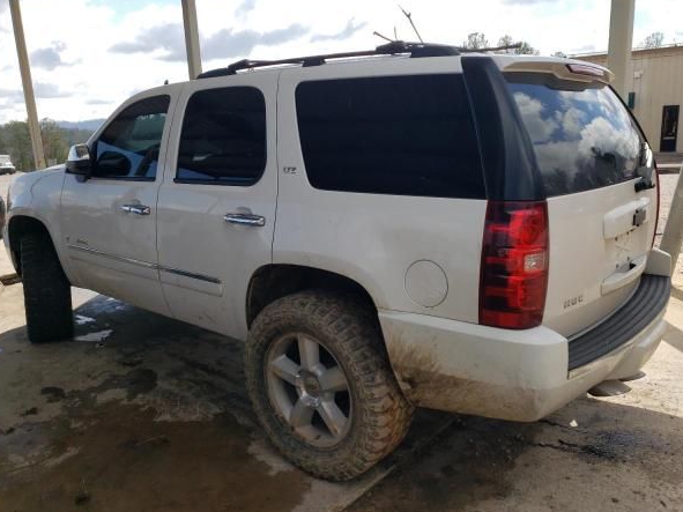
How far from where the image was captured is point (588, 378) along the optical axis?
2.28 metres

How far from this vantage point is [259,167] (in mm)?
2841

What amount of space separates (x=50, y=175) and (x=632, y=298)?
4.10 metres

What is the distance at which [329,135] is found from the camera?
258 cm

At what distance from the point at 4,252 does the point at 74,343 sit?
469 cm

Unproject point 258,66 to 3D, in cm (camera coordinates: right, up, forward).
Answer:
(-48, 109, 323)

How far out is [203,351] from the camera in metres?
4.37

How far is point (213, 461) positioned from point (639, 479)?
2.09 meters

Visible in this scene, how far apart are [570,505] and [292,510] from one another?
4.04 feet

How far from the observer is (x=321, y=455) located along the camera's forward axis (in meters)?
2.72

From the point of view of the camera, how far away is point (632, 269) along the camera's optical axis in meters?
2.72

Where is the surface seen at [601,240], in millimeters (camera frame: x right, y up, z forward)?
(1098, 64, 2381)

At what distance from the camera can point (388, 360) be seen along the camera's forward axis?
8.17 ft

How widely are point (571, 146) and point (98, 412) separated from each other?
305cm

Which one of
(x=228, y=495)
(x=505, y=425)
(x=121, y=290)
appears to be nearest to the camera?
(x=228, y=495)

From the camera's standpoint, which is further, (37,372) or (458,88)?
(37,372)

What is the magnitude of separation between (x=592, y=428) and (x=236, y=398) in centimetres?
211

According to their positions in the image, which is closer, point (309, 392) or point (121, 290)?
point (309, 392)

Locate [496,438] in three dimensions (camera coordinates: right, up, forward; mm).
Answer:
(841, -992, 3066)

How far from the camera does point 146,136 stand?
362cm

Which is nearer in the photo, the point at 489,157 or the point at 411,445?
the point at 489,157

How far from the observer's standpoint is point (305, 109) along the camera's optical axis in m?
2.69

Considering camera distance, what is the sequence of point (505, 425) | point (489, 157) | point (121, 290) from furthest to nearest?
point (121, 290) > point (505, 425) > point (489, 157)
